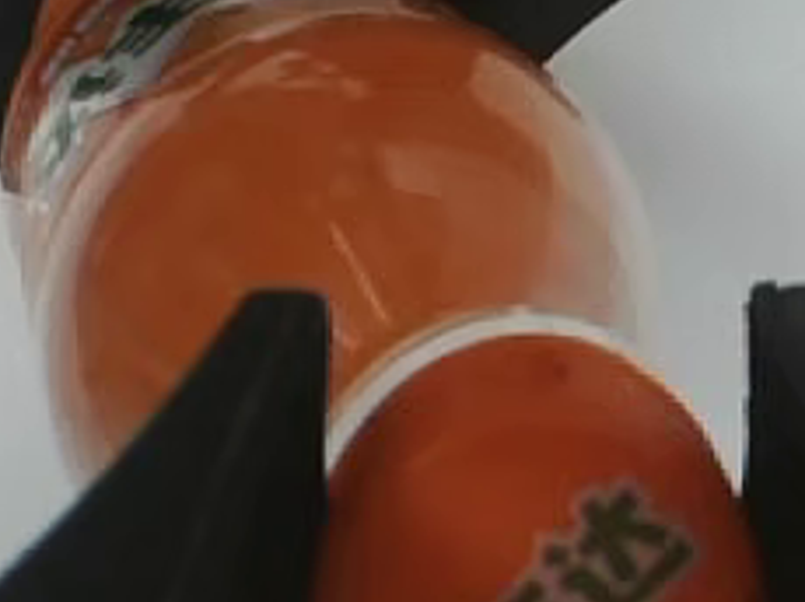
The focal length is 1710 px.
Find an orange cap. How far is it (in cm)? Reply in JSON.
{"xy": [540, 596], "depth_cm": 10.2}
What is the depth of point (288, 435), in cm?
9.9
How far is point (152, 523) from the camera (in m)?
0.088
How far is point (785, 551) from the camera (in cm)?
10.2
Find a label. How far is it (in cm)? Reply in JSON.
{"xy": [127, 36], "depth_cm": 19.5}
